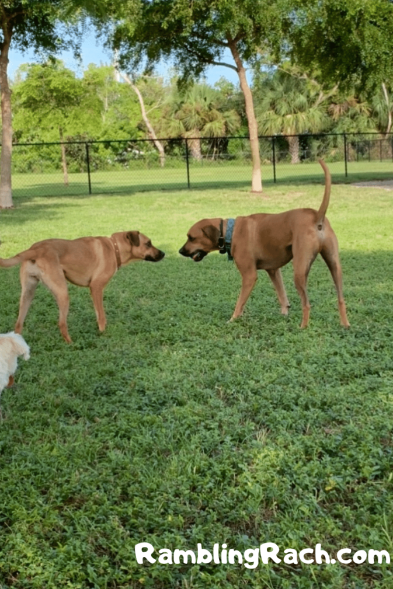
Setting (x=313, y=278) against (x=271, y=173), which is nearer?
(x=313, y=278)

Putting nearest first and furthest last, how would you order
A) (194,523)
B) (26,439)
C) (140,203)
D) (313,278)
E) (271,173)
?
(194,523) → (26,439) → (313,278) → (140,203) → (271,173)

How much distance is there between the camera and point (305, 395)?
435cm

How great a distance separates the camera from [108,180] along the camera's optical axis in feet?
120

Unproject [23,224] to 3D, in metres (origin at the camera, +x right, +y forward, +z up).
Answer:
(-3.78, 15.39, 1.53)

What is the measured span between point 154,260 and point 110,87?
56211 mm

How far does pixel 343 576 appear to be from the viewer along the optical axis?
103 inches

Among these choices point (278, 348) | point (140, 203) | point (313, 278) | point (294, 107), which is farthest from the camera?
point (294, 107)

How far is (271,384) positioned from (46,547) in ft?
6.90

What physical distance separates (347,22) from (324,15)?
681 millimetres

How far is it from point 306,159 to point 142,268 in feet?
137

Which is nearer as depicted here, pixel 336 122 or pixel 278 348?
pixel 278 348

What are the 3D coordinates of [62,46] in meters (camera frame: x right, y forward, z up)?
(-3.79, 19.94, 7.00)

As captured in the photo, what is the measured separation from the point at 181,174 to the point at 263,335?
3407cm

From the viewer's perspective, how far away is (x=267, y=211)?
669 inches

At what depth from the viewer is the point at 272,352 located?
538 cm

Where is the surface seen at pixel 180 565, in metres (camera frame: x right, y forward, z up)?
(-0.06, 2.73, -1.05)

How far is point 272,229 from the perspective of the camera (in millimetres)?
6242

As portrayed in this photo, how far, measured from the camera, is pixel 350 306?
22.1 feet

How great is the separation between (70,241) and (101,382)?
180 cm

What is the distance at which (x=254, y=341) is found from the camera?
5731 mm

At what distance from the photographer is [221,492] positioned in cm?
322

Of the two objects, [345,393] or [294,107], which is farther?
[294,107]
